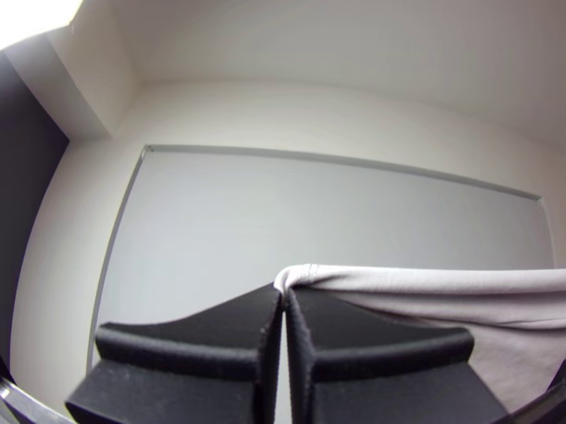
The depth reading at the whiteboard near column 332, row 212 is 82.6 centimetres.
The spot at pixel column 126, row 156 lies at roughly 98.0 centimetres from the camera.
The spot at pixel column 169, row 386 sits 3.5 centimetres from the camera.
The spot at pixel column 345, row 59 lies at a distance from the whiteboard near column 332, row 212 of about 60.6 centimetres.
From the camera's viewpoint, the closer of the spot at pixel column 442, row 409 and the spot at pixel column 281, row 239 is the spot at pixel column 442, row 409.
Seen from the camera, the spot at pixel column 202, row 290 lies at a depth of 75.5 centimetres.
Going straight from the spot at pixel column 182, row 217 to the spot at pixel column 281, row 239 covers 33.2 centimetres.
